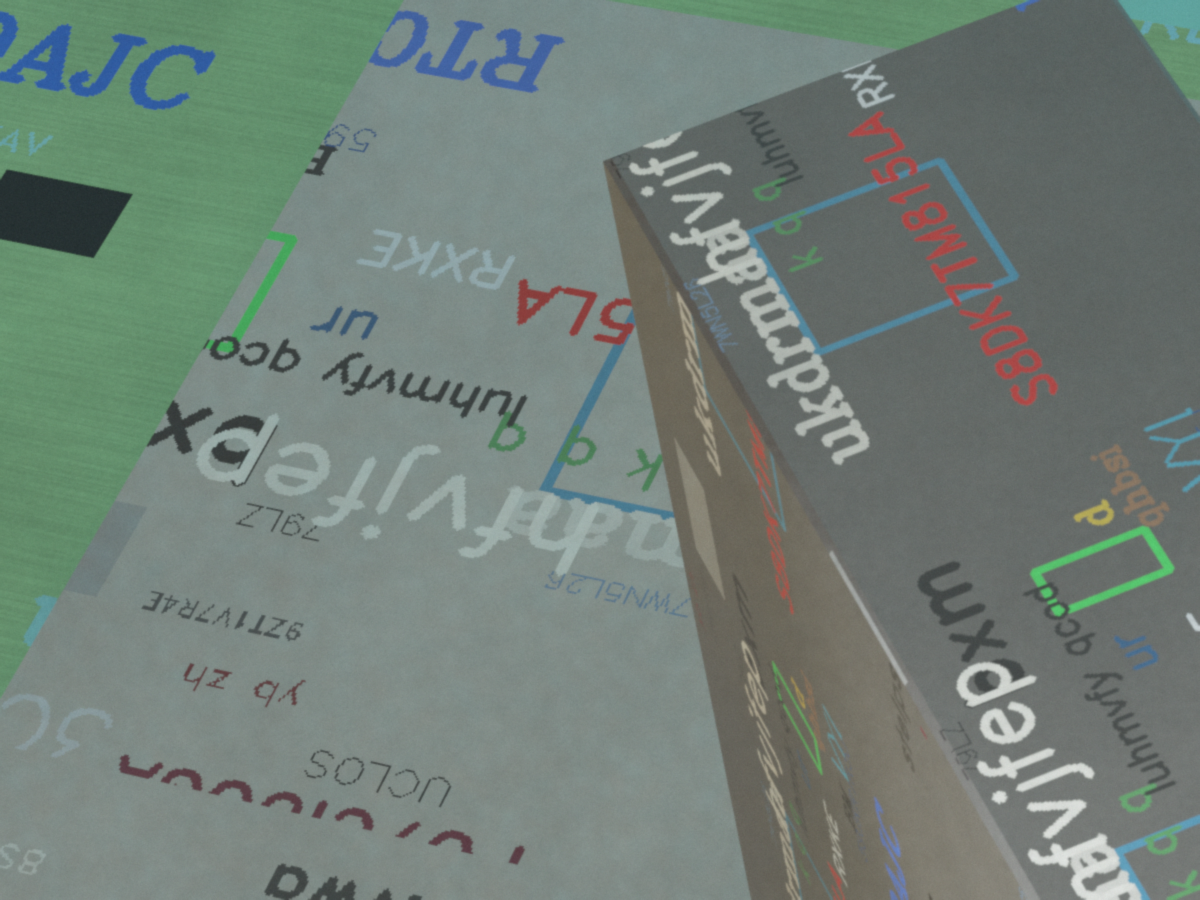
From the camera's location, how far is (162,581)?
77.6 cm

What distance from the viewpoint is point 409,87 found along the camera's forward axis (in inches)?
33.06

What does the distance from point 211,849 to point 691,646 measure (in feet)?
0.244

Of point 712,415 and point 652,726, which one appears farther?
point 652,726

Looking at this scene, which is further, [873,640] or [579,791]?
[579,791]

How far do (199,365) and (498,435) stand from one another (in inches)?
2.00

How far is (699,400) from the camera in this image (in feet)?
1.802

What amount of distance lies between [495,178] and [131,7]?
8.8 cm

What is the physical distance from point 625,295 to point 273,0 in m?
0.106

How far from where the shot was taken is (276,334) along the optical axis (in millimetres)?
807

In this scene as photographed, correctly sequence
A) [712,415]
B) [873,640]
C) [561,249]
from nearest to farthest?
[873,640], [712,415], [561,249]

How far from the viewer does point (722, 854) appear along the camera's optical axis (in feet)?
2.386

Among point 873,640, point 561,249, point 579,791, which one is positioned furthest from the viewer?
point 561,249

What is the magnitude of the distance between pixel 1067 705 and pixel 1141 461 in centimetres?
3.1

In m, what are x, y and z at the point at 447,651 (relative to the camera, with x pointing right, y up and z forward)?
(-0.022, -0.029, 0.759)

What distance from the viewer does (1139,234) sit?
533 millimetres

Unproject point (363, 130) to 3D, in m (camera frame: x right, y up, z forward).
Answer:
(-0.037, 0.051, 0.835)

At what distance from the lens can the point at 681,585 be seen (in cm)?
76.1

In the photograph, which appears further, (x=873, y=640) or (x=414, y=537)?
(x=414, y=537)

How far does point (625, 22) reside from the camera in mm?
843

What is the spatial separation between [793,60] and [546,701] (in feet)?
0.433

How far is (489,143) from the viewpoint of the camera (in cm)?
82.8

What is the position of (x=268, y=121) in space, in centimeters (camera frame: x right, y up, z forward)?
(-5.4, 5.3, 85.4)
